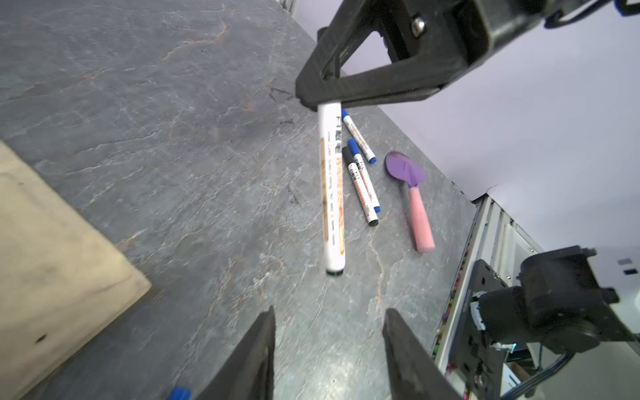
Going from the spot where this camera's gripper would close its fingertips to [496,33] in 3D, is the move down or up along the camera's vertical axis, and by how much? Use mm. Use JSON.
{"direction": "up", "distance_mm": 108}

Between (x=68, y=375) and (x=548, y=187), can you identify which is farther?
(x=548, y=187)

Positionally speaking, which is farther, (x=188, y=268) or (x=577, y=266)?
(x=577, y=266)

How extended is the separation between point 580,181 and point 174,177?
702 mm

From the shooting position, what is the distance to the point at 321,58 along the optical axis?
0.381 ft

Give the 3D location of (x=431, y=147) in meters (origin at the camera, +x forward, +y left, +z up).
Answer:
(0.542, -0.258, 0.110)

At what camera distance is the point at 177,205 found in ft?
0.763

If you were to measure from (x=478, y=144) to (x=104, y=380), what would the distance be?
25.32 inches

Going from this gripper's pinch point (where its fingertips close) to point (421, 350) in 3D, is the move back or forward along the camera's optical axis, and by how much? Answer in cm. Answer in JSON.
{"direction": "back", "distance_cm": 1.8}

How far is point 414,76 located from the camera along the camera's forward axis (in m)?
0.104

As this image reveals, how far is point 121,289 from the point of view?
0.177m

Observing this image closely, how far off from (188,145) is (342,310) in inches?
10.10

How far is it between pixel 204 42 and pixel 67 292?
37.8 centimetres

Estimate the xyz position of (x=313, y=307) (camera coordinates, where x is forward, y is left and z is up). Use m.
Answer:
(0.239, 0.012, -0.110)

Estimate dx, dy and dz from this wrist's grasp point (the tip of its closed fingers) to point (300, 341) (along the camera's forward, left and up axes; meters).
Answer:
(0.124, 0.022, -0.081)

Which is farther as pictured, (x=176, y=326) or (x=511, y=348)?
(x=511, y=348)

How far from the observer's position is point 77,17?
0.297 meters

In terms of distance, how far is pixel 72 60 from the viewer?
0.263 meters

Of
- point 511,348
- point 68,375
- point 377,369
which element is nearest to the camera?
point 68,375

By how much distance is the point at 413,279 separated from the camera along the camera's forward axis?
0.317 meters

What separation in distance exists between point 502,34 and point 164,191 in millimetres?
282

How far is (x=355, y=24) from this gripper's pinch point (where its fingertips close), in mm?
134

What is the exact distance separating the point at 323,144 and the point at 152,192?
0.203 metres

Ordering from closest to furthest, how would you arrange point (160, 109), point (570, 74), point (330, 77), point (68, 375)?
point (330, 77), point (68, 375), point (160, 109), point (570, 74)

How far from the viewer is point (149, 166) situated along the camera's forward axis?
0.240m

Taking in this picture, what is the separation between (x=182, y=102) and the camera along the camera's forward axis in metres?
0.300

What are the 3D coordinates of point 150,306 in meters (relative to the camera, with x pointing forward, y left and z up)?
(0.184, 0.143, -0.084)
